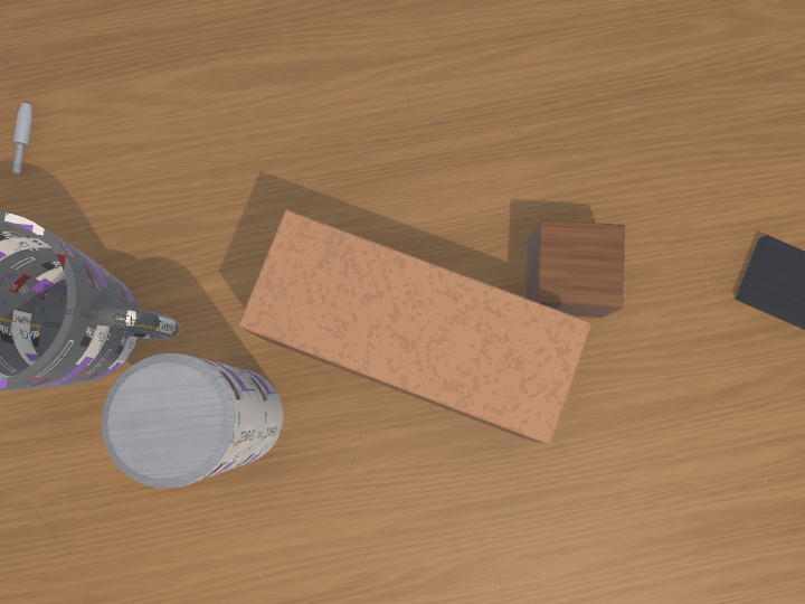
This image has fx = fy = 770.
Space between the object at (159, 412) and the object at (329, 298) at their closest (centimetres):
1.9
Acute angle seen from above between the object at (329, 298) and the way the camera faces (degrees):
69
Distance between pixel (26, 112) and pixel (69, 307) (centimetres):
17.8
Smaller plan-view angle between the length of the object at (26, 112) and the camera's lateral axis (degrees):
85
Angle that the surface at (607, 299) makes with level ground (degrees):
0
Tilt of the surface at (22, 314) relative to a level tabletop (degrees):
85
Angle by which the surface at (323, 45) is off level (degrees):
0
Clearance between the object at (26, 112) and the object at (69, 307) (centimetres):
6.5
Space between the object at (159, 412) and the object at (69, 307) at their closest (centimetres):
2.0
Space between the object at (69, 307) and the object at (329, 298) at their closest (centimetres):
3.6
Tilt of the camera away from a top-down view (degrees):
8
